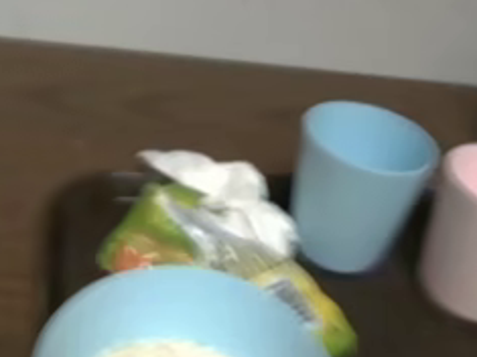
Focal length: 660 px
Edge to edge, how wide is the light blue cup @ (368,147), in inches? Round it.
around 3 in
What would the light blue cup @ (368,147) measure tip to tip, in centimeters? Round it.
around 10 cm
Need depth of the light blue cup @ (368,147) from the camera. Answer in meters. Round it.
around 0.40 m
